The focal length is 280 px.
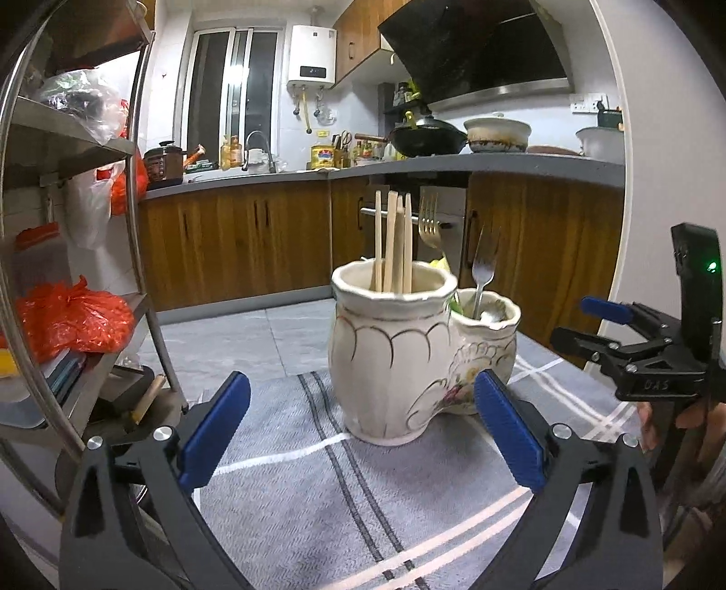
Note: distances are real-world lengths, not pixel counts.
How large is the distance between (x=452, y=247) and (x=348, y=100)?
1650 mm

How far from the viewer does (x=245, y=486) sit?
157 millimetres

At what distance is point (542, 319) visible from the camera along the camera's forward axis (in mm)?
492

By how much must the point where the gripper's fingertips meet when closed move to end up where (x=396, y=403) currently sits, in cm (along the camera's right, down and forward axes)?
(2.4, 3.4, 4.1)

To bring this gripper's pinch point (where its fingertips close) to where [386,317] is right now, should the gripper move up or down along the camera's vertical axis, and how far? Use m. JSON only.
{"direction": "up", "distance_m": 0.024}

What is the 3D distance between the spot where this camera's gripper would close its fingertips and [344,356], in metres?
0.05

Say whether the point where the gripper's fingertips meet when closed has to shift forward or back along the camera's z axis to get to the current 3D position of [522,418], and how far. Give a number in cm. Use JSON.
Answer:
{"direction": "back", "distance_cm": 5.6}

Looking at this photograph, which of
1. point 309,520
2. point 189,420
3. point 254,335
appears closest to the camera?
point 189,420

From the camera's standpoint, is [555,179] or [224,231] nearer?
[555,179]

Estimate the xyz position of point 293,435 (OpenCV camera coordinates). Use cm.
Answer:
(-5.5, 11.5, 21.0)

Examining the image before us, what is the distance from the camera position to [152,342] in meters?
1.20

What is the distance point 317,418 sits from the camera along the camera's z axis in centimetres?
23.1

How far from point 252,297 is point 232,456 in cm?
148.8

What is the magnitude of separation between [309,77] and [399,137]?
44.25 inches

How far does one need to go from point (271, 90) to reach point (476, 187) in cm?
201.7

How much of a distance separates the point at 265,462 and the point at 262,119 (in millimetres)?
2292

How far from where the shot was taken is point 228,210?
1334 millimetres

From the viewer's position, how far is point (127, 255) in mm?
1116

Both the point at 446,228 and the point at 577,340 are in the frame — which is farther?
the point at 446,228

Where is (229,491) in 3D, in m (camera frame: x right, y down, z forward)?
(-0.094, 0.140, 0.150)

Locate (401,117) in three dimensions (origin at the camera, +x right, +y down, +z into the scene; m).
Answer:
(0.286, -1.230, 1.611)

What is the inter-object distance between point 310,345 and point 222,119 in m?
1.81

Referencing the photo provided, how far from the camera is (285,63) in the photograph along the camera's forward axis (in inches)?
59.45

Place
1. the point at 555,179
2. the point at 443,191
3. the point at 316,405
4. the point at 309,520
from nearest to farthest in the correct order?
the point at 309,520 → the point at 316,405 → the point at 555,179 → the point at 443,191

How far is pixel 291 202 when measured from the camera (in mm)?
1467

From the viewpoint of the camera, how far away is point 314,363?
1160 millimetres

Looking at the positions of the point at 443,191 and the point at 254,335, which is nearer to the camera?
the point at 443,191
